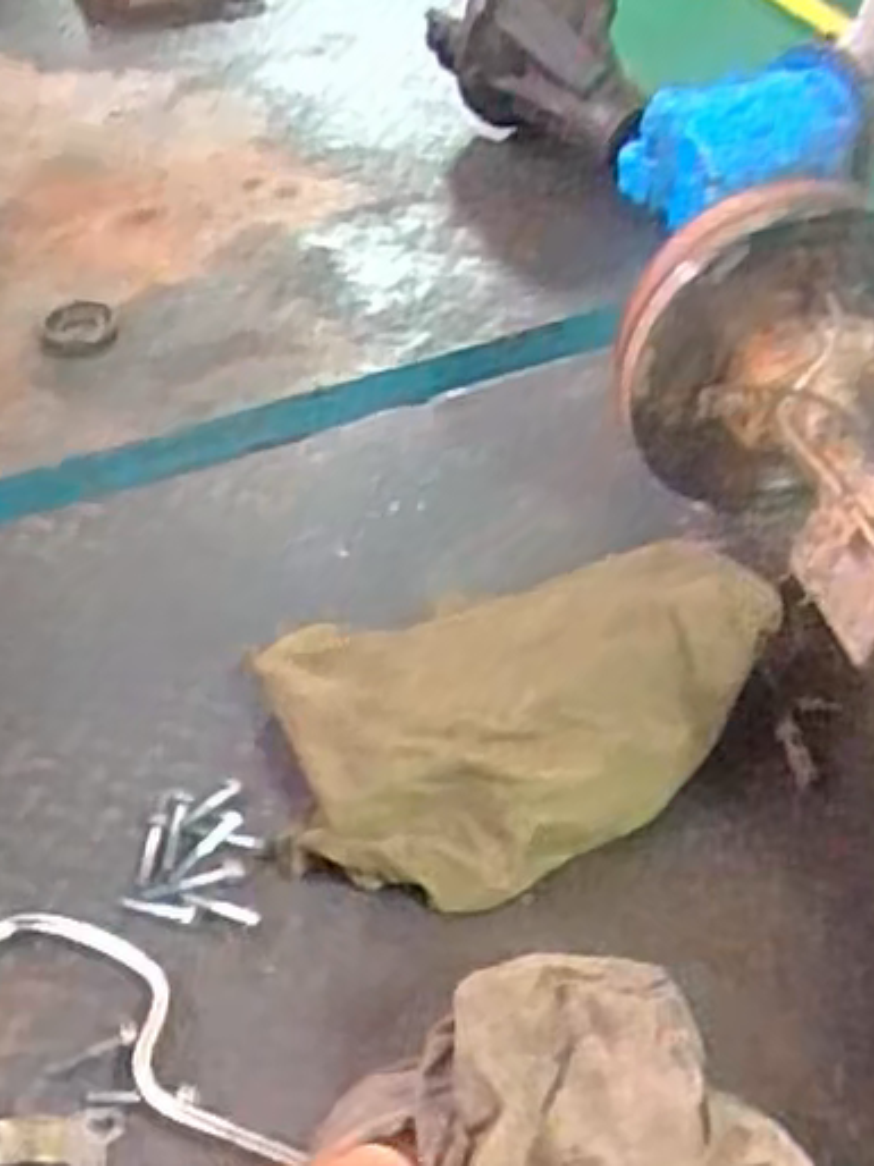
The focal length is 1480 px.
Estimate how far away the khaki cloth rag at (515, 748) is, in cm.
87.8
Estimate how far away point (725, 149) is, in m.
1.194
